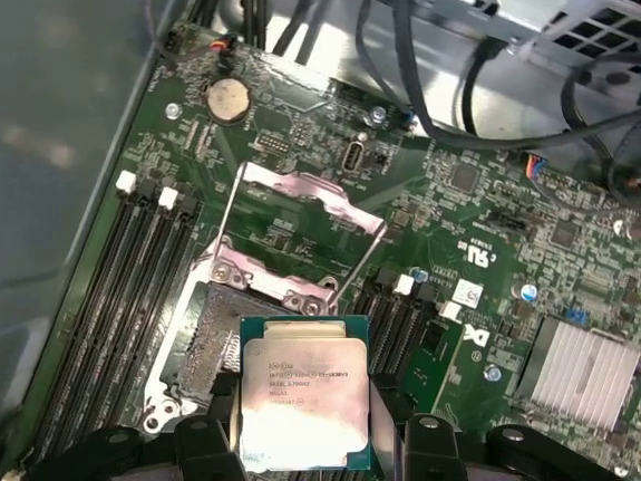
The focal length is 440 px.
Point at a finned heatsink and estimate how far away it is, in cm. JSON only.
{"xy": [584, 365], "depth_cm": 21.1}
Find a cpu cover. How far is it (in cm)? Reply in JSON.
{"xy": [313, 188], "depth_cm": 21.5}
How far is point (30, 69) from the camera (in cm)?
13.0
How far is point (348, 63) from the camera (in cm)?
23.2
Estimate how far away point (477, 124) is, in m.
0.232
